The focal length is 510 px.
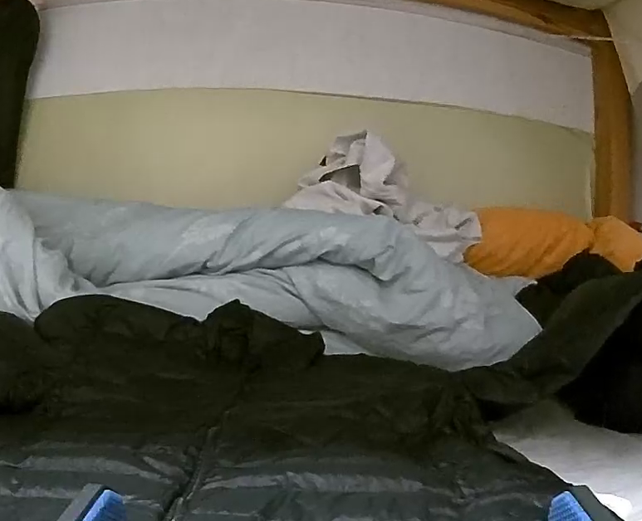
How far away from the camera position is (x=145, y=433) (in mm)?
393

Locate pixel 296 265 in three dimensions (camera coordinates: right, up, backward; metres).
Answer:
(-0.037, -0.007, -0.779)

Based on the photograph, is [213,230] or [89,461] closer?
[89,461]

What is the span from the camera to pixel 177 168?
1.13 metres

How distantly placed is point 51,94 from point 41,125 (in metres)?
0.08

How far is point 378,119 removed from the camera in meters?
1.18

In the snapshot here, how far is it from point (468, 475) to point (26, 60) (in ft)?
4.21

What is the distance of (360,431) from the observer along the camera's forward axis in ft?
1.39

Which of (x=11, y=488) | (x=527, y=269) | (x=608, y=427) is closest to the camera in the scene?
(x=11, y=488)

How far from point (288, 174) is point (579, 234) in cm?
65.4

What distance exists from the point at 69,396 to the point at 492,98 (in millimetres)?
1145

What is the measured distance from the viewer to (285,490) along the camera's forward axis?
0.31m

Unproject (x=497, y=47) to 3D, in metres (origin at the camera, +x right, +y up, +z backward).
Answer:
(0.448, 0.573, -1.204)

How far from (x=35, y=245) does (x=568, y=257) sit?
97.2cm

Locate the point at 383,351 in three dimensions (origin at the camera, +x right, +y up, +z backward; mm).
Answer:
(94, -137, -762)

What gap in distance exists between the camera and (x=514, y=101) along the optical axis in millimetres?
1209

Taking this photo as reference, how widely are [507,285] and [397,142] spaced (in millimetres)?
444

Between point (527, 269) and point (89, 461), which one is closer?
point (89, 461)

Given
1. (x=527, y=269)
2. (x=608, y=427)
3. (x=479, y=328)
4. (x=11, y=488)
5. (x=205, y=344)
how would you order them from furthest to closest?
1. (x=527, y=269)
2. (x=479, y=328)
3. (x=205, y=344)
4. (x=608, y=427)
5. (x=11, y=488)

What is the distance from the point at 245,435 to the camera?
1.302 feet

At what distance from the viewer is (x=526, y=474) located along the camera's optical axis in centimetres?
34.0

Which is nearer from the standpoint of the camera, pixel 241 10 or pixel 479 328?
pixel 479 328

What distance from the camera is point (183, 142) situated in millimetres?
1137
